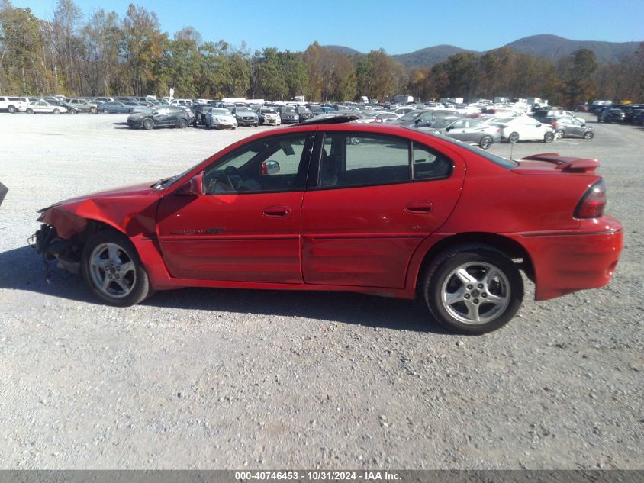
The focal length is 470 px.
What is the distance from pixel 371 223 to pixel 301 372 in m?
1.25

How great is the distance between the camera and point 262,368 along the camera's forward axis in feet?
11.1

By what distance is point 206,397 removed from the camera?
3066mm

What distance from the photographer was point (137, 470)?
2.46 m

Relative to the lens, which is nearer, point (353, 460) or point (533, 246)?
point (353, 460)

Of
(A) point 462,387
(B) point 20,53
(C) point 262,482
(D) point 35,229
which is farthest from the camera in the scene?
(B) point 20,53

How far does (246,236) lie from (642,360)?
10.2ft

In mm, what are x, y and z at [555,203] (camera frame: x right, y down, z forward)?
(1731, -283, 3505)

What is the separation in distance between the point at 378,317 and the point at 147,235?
216cm

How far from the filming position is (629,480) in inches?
91.9

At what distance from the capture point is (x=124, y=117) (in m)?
47.0

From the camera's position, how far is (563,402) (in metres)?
2.95

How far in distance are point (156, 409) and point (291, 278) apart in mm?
1509

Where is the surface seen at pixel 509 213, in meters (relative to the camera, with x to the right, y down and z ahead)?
(1.41, -0.21, 3.56)

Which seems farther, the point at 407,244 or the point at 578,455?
the point at 407,244

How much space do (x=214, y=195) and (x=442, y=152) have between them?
1.92 m

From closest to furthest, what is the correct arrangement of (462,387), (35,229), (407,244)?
(462,387) < (407,244) < (35,229)

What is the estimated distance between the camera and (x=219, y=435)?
8.89 ft

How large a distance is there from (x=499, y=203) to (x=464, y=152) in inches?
19.6

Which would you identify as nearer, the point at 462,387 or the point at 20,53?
the point at 462,387

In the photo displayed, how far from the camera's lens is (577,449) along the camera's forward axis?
2.55 m

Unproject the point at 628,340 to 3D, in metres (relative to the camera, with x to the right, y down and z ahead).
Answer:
(2.37, 0.77, 3.67)

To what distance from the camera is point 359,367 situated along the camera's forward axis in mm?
3367
